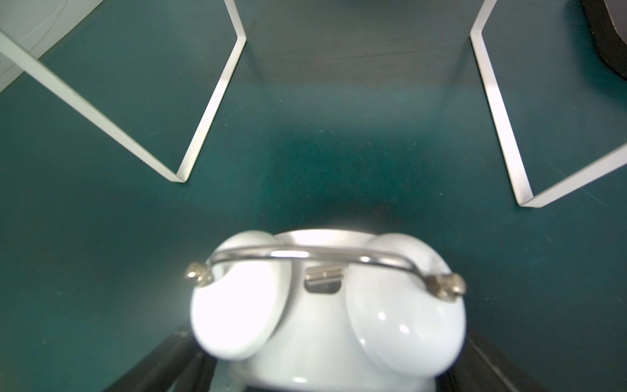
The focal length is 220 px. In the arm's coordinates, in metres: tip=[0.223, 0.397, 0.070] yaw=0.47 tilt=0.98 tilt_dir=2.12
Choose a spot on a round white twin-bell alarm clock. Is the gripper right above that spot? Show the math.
Round white twin-bell alarm clock: pixel (325, 309)
Going straight down, the gripper lands at: (328, 320)
Error right in the image ≈ 0.002 m
Error up in the image ≈ 0.002 m
Image right, in the arm's axes = (cos(yaw), sin(yaw)) = (cos(0.47), sin(0.47)) = (0.892, 0.453)
Image up, in the arm's axes = (-sin(yaw), cos(yaw)) = (-0.453, 0.892)
Move = error right · image right + error up · image up = 0.002 · (0.892, 0.453) + 0.002 · (-0.453, 0.892) = (0.001, 0.003) m
Target = tip + move = (0.223, 0.397) + (0.001, 0.003) = (0.224, 0.400) m
Length of the move = √(0.001² + 0.003²) = 0.003 m
Lined up (within 0.02 m)? 0.003 < 0.02, so yes
